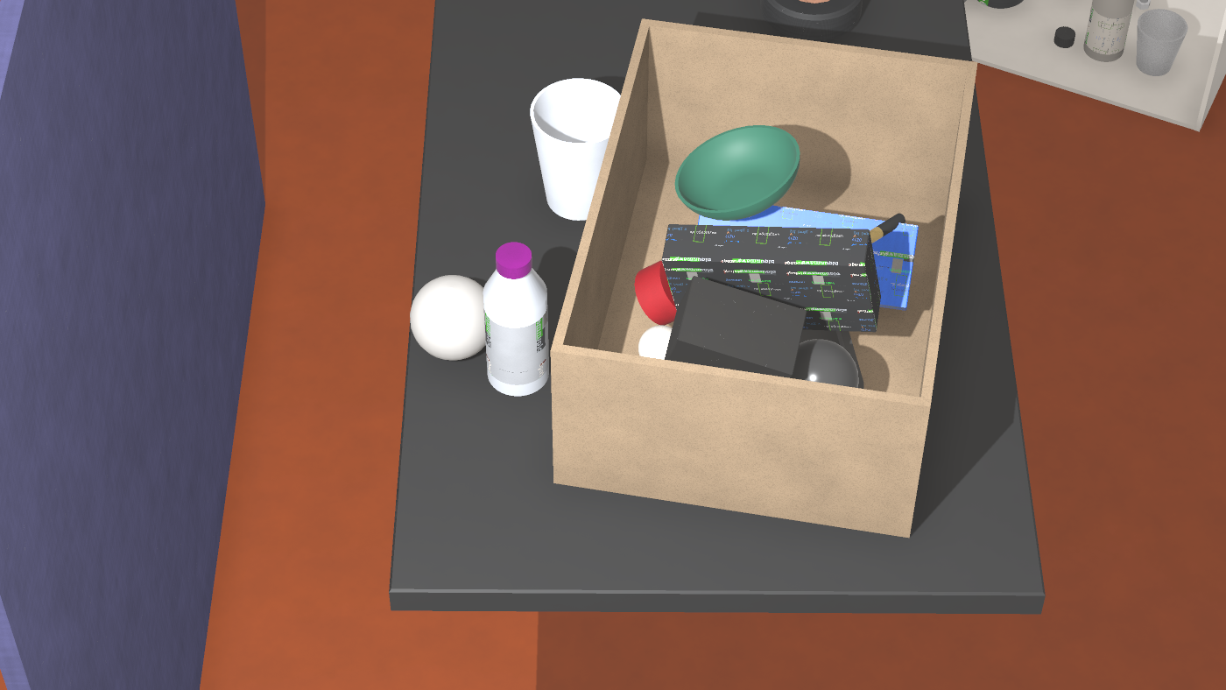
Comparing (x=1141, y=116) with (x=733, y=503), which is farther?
(x=1141, y=116)

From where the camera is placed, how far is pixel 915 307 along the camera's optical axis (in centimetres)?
217.3

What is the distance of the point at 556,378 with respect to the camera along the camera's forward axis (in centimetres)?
194.2

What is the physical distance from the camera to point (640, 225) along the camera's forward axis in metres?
2.239

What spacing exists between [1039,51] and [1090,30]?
0.276 ft

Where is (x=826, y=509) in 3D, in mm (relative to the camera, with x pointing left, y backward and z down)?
(-175, -2002, 135)

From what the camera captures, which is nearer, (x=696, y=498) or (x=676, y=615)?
(x=696, y=498)

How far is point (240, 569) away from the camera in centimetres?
303.2

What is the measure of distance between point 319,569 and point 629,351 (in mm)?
1009

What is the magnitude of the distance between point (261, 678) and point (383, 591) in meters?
0.188

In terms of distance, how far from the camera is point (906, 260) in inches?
82.57

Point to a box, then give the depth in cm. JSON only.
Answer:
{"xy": [735, 330], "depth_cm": 196.3}

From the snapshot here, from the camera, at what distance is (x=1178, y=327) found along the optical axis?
330.1cm

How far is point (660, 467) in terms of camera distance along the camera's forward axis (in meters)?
2.002

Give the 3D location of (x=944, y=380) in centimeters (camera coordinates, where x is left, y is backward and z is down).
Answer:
(-28.9, -212.2, 3.1)

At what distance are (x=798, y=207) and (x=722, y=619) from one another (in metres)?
0.866

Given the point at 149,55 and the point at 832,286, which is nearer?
the point at 832,286

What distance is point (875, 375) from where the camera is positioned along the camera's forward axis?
2.121 meters
